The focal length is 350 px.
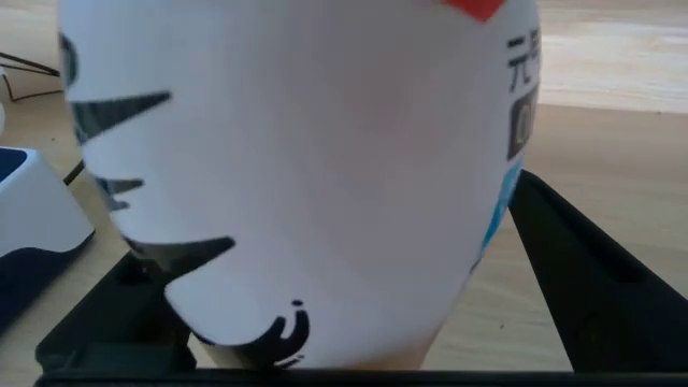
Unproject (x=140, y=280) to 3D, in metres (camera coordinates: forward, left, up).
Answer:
(0.077, 0.044, -0.019)

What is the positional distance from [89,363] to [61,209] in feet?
0.67

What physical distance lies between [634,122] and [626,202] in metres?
0.16

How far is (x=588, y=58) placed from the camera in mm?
380

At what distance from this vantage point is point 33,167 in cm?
19.7

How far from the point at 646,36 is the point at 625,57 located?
0.02 metres

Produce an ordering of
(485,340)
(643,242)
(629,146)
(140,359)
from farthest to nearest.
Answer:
(629,146), (643,242), (485,340), (140,359)

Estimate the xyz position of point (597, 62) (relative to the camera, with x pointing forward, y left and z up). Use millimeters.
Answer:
(381, -276, 142)

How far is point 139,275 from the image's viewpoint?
78mm

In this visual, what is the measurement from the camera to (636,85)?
15.24 inches

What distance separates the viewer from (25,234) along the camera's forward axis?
0.19 meters

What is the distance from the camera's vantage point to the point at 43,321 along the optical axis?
19.7cm

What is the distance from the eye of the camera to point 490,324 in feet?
0.65

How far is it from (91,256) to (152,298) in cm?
20.8

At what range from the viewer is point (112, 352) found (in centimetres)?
6.2

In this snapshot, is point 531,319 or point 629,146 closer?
point 531,319

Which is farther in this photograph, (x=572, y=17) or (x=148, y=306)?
(x=572, y=17)

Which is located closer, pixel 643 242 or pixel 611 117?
pixel 643 242

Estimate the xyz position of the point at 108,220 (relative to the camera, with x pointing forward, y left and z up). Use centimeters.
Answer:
(26.1, 17.5, -2.1)

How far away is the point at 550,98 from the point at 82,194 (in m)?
0.49

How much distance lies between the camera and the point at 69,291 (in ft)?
0.70

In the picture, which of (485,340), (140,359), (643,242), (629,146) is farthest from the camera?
(629,146)

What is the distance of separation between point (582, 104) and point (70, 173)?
0.54 metres
